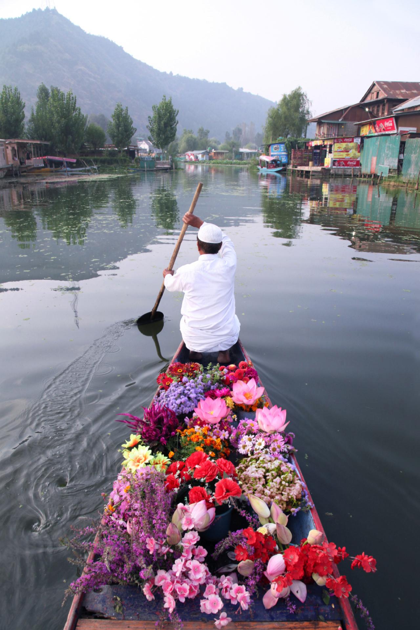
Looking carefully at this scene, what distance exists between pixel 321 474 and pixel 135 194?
24.9 meters

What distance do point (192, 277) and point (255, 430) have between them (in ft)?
5.50

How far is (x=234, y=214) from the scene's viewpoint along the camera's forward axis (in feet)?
58.9

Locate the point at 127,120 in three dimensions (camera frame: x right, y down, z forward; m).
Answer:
(-12.98, -30.57, 63.72)

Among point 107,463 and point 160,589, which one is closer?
point 160,589

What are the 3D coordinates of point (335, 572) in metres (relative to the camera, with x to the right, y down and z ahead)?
(0.65, 1.33, 2.09)

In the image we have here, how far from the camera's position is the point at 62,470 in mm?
3740

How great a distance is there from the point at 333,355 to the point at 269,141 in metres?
66.9

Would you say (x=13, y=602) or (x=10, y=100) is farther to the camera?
(x=10, y=100)

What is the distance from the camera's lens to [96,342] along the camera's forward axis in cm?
617

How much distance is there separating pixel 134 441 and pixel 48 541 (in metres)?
1.06

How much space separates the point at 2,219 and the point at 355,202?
1637cm

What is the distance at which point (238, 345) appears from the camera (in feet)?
15.8

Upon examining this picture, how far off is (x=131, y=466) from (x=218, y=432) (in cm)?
71

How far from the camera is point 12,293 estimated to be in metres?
7.99

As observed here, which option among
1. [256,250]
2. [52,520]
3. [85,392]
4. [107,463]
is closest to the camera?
[52,520]

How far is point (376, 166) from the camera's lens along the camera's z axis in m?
30.5

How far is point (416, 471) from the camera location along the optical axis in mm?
3773

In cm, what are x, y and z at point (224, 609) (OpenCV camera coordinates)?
(7, 142, 195)

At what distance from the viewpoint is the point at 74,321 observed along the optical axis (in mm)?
6840

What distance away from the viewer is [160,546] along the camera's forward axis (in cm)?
203

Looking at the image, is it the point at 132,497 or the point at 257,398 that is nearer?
the point at 132,497

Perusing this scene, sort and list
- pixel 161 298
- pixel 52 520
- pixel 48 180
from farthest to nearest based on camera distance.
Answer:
pixel 48 180
pixel 161 298
pixel 52 520
